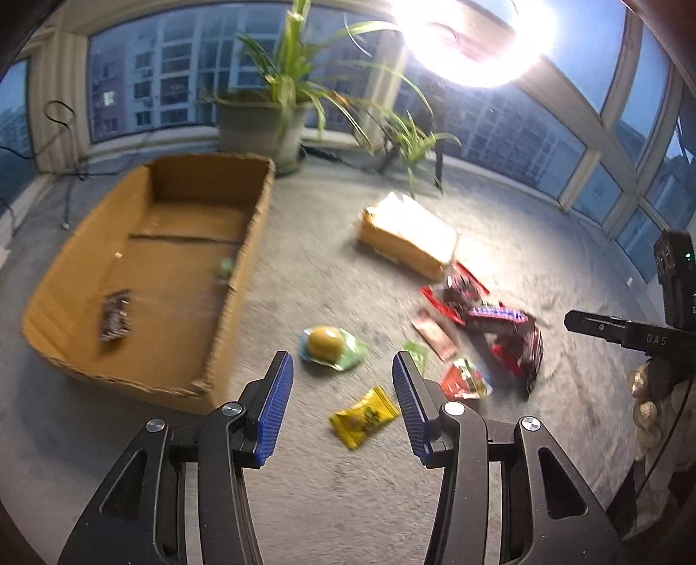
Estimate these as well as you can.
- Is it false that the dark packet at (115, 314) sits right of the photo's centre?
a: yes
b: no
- a
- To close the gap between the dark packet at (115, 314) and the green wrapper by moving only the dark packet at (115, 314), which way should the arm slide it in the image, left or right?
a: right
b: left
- a
